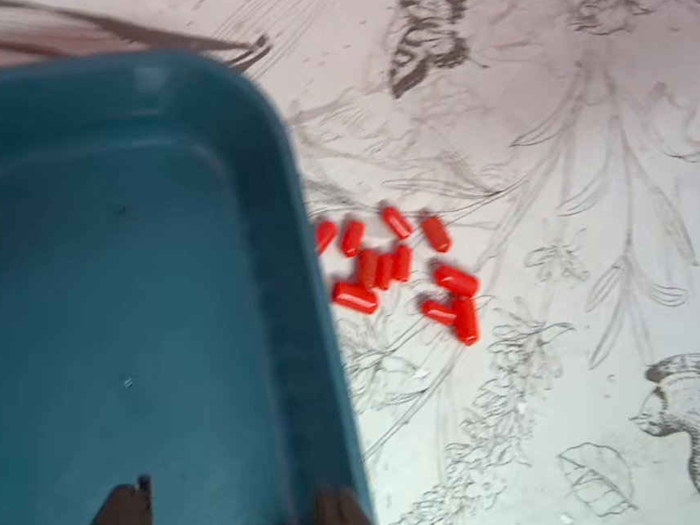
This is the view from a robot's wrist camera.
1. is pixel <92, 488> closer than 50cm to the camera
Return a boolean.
True
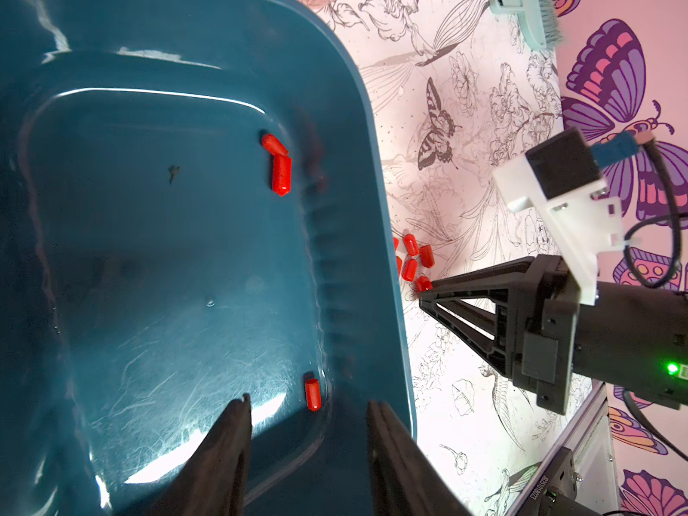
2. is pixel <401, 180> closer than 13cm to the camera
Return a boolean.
False
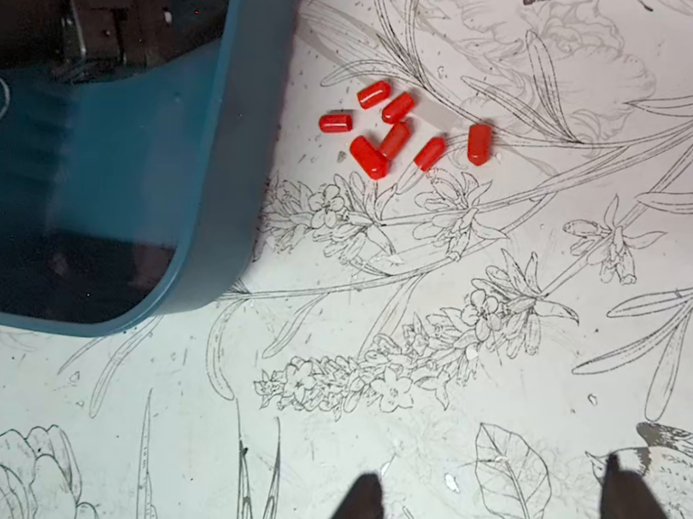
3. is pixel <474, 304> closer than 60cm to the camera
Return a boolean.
True
